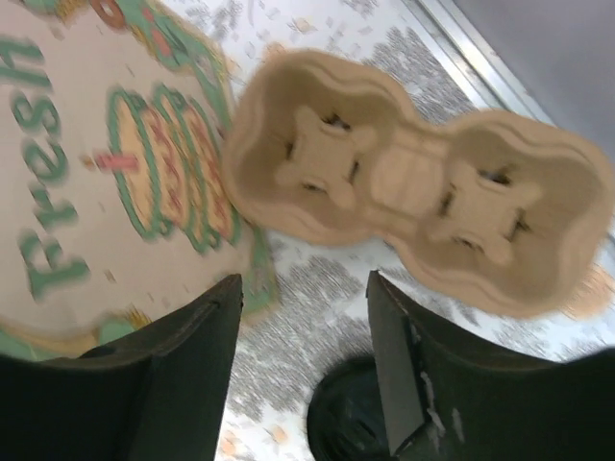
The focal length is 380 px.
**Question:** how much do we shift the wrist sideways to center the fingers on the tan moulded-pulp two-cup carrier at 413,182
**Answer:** Right by 6.1 centimetres

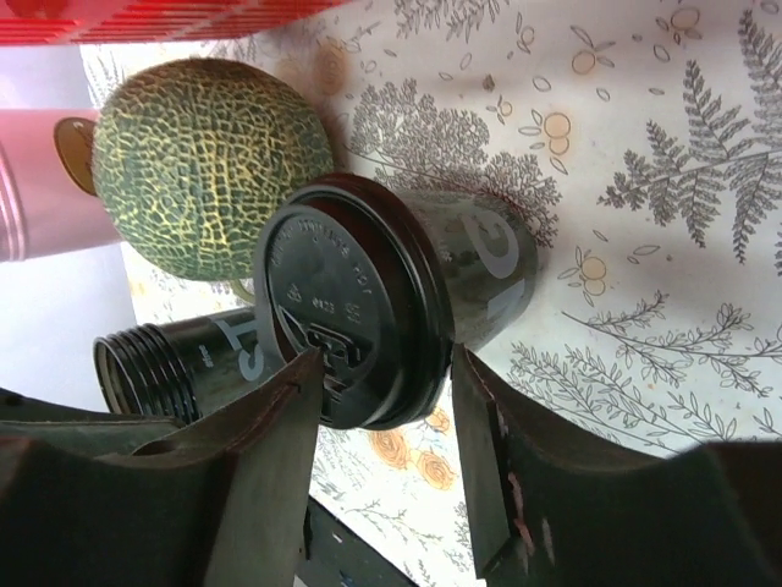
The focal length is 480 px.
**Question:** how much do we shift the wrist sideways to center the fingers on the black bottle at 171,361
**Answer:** Left by 13.6 centimetres

